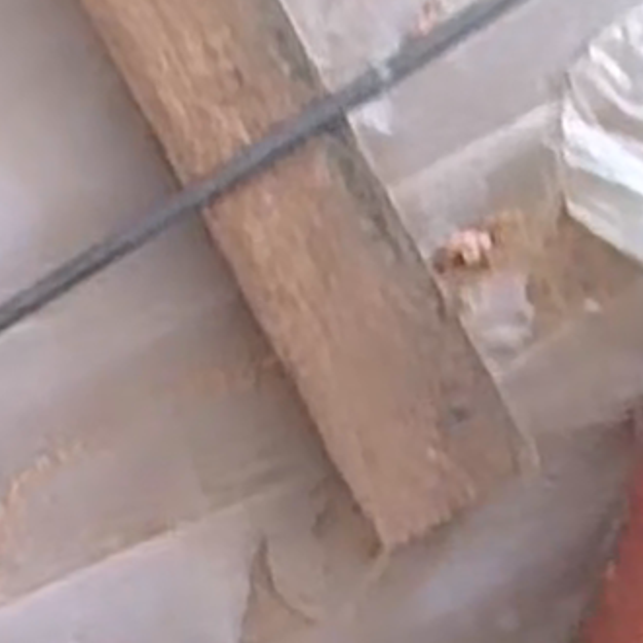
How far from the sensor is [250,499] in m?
0.506

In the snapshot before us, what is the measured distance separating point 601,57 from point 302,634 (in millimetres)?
206

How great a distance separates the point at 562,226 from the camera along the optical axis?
1.648 feet

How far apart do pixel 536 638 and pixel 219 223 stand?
0.166 m

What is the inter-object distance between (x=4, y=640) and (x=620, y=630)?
0.185m

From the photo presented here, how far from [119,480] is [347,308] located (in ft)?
0.317

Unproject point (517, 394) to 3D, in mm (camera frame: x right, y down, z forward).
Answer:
(61, 23, 507)

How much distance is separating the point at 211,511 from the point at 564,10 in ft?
0.635

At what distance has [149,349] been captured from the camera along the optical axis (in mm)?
499

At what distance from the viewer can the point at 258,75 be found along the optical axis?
464mm

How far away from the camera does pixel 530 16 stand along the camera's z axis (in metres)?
0.494

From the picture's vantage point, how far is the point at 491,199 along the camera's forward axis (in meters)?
0.503

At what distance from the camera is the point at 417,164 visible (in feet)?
1.655

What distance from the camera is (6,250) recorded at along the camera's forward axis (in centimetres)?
49.5

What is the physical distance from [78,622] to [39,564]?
0.027 meters

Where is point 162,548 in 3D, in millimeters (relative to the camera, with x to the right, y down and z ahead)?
(-50, 71, 492)

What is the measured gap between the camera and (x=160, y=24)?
1.519ft

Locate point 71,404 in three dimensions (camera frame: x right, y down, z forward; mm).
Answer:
(-80, 27, 500)
